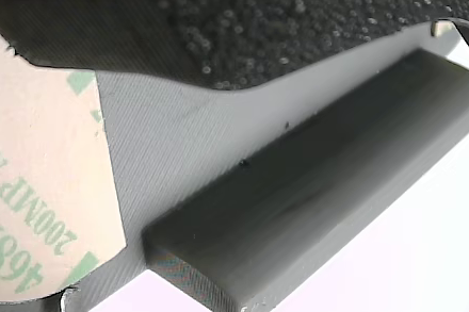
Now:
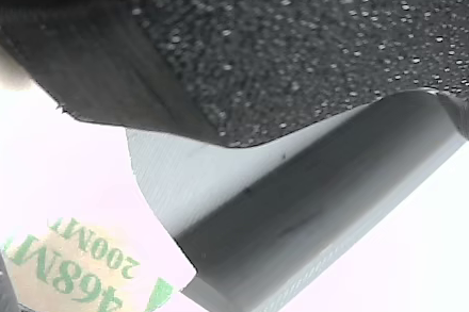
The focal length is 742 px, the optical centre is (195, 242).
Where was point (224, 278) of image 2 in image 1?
[216, 263]
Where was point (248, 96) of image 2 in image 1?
[240, 18]
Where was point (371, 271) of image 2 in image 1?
[377, 260]
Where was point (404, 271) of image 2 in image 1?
[411, 260]
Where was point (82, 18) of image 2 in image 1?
out of view
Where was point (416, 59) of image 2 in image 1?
out of view
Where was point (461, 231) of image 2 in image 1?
[468, 219]
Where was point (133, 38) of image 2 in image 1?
out of view
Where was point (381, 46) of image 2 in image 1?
out of view
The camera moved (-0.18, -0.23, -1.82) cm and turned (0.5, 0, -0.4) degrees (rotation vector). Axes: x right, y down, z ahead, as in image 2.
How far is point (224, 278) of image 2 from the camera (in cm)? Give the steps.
Same point in image 1: (216, 263)
Lens distortion: small
Corrected for the turn = (216, 263) rotated by (-0.5, 0, 0.4) degrees = (216, 270)
Disparity in x = 216 - 224 = -8 px, too small to triangulate
Estimated depth ≈ 12.9 cm
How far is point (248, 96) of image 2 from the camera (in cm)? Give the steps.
Same point in image 1: (240, 18)
Lens distortion: too large to triangulate
Estimated depth ≈ 7.4 cm
